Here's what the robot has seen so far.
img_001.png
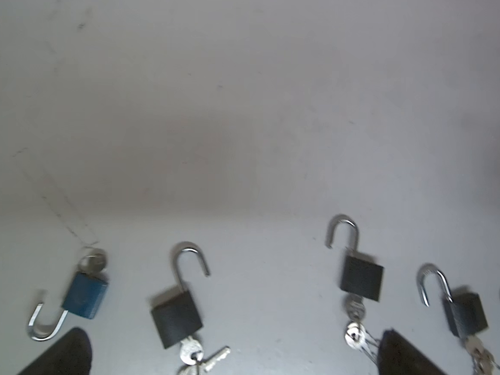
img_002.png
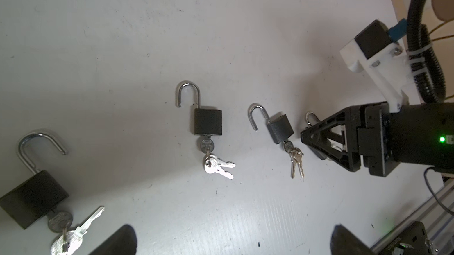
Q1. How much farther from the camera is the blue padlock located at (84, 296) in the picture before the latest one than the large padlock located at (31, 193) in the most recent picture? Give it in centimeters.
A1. 5.5 cm

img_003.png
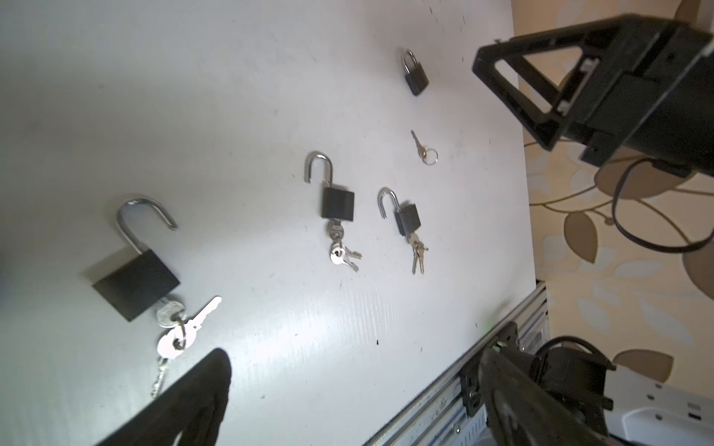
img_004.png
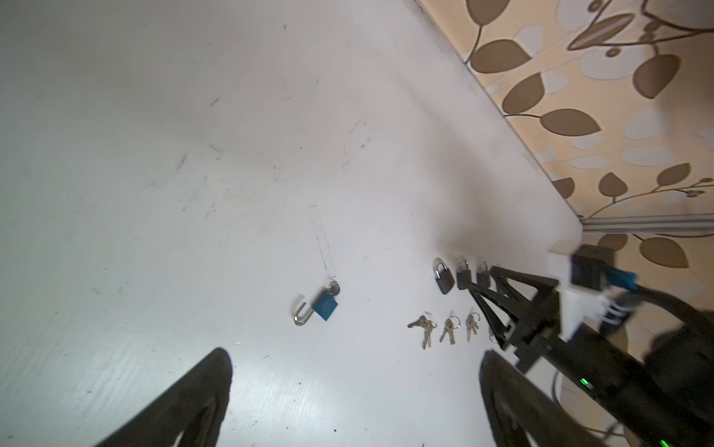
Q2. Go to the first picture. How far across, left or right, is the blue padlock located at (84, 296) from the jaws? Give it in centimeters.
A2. Left 10.7 cm

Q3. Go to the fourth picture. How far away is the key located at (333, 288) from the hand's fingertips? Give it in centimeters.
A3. 22.7 cm

